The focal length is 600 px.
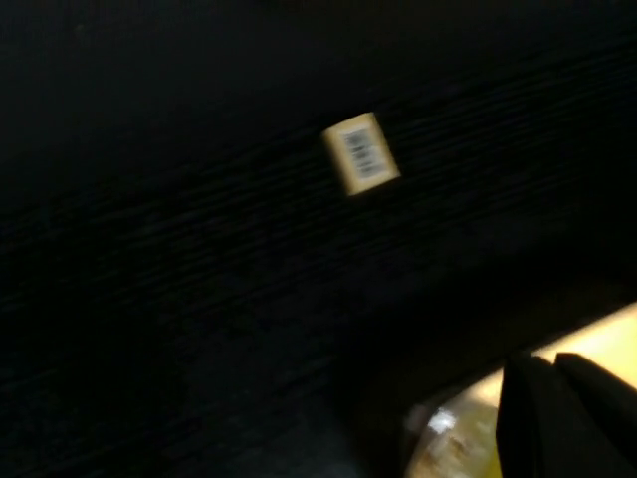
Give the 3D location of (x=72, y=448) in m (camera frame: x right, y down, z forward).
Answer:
(-0.101, 0.082, 0.254)

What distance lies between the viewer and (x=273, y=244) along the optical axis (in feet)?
0.934

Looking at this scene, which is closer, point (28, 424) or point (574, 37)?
point (28, 424)

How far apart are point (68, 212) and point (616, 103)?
300 mm

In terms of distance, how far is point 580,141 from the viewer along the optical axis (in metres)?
0.340

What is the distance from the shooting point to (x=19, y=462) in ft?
0.812

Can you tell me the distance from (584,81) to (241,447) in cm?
27.0

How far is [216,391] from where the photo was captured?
275mm

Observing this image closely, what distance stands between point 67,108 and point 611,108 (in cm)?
28.9

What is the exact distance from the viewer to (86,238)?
0.851ft

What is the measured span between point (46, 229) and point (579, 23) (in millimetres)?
302

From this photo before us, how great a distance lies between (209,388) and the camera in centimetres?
27.4

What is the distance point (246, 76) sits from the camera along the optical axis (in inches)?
11.01

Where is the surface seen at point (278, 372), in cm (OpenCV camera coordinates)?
(-1.7, 5.7, 28.4)

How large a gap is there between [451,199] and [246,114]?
0.114m

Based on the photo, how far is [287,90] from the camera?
28.8 cm

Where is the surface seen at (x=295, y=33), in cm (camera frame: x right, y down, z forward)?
(-1.0, -10.5, 29.0)

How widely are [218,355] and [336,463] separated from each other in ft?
0.257

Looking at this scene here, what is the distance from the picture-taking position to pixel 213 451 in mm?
273
